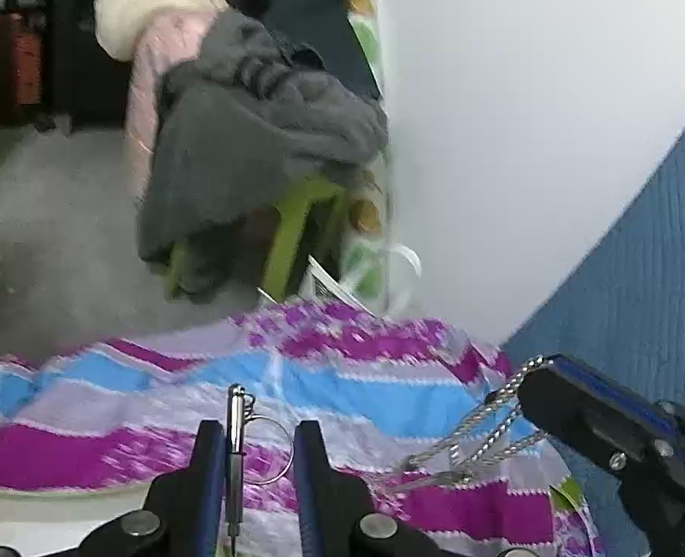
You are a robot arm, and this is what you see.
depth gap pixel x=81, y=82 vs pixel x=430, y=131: 353 millimeters
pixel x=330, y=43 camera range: 883 millimeters
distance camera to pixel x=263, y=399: 445 millimeters
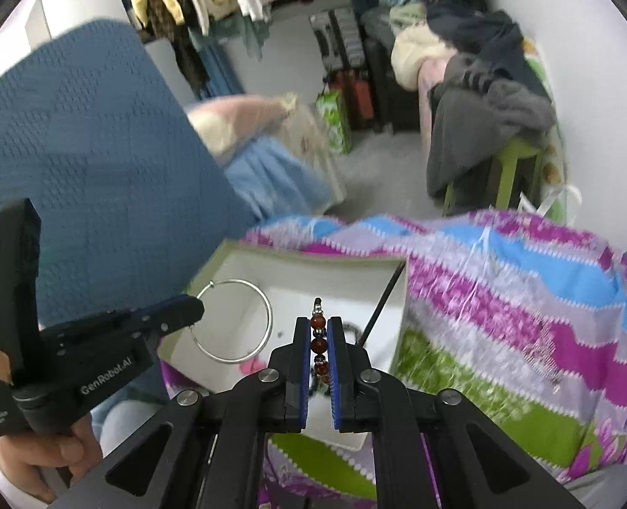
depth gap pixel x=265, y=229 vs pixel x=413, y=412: 332 millimeters
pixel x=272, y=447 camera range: 241 millimeters
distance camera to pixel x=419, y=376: 247 millimeters
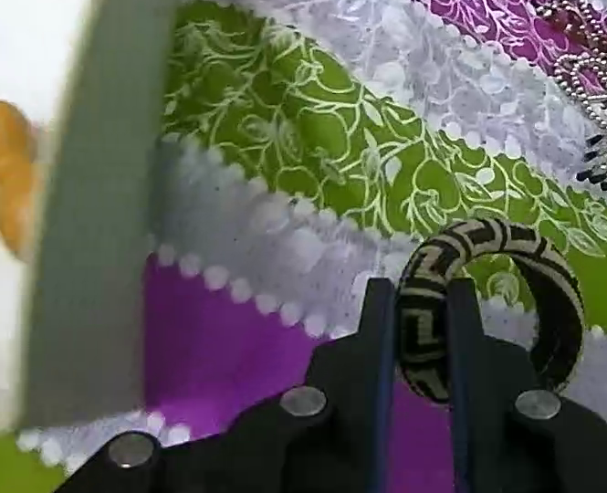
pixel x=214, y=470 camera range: 75 millimeters
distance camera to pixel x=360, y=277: 180 millimeters
